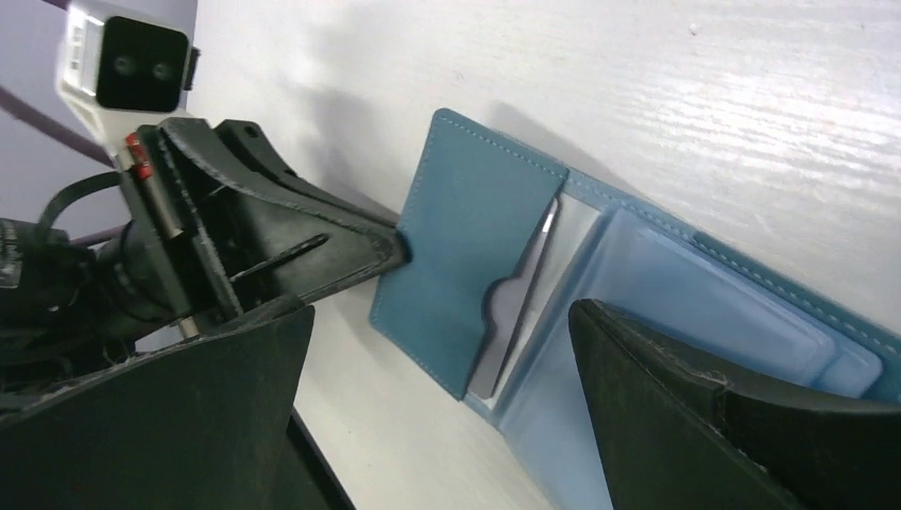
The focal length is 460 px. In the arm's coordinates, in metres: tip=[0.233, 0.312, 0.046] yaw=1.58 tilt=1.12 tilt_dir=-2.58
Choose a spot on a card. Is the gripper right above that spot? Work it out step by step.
Card: pixel (509, 330)
Spot straight below the gripper: (507, 301)
Error right in the image ≈ 0.001 m
Error up in the image ≈ -0.011 m
Image right, in the arm's axes = (cos(yaw), sin(yaw)) = (cos(1.58), sin(1.58)) = (-0.009, 1.000)
Image up, in the arm's axes = (-sin(yaw), cos(yaw)) = (-1.000, -0.009)
Move = error right × image right + error up × image up = 0.001 × (-0.009, 1.000) + (-0.011) × (-1.000, -0.009) = (0.011, 0.001) m
New position = tip + move = (0.233, 0.312) + (0.011, 0.001) = (0.244, 0.313) m
Distance to move = √(0.011² + 0.001²) = 0.011 m
Lined up (within 0.02 m)? 0.011 < 0.02, so yes
